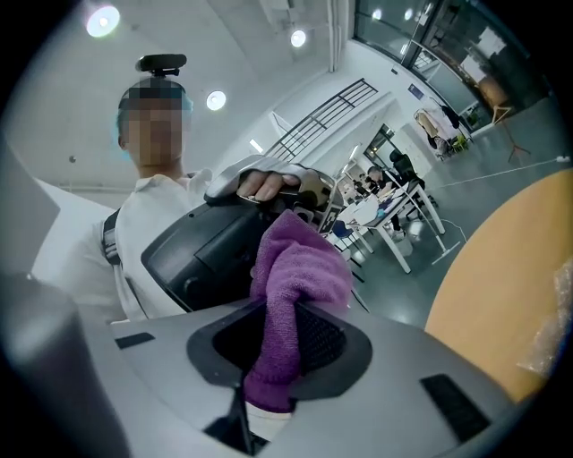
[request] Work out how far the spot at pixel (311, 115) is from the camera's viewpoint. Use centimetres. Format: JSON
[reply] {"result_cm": 331.4}
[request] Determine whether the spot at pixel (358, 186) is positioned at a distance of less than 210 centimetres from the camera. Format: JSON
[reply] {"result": false}
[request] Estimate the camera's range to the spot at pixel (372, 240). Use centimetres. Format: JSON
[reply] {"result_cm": 261.8}
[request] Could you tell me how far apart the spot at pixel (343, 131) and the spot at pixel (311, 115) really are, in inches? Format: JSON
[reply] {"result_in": 47.1}
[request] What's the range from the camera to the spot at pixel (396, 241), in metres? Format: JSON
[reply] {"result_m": 1.456}
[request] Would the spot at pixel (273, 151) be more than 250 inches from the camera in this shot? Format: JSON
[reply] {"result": false}
